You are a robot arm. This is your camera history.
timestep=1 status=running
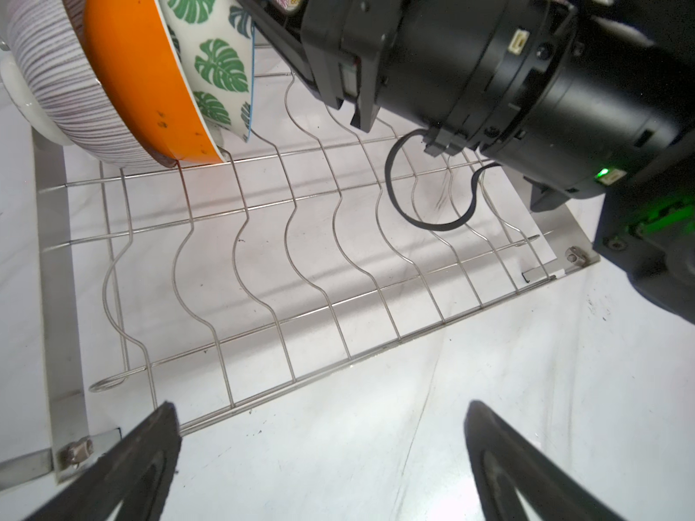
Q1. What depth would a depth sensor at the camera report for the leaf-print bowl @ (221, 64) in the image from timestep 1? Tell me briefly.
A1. About 0.147 meters.

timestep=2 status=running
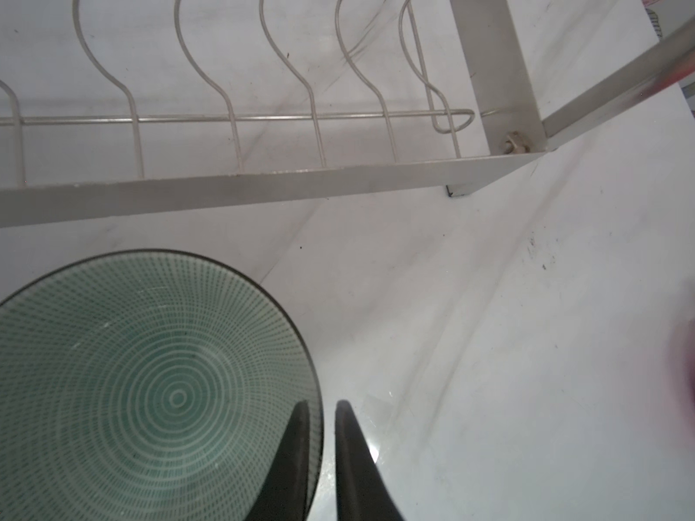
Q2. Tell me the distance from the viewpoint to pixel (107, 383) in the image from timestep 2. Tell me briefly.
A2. Roughly 0.110 meters from the viewpoint.

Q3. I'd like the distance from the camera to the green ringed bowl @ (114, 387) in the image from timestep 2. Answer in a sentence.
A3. Its depth is about 0.112 meters.

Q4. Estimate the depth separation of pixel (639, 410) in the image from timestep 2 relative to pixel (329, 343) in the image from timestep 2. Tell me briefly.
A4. Approximately 0.074 meters.

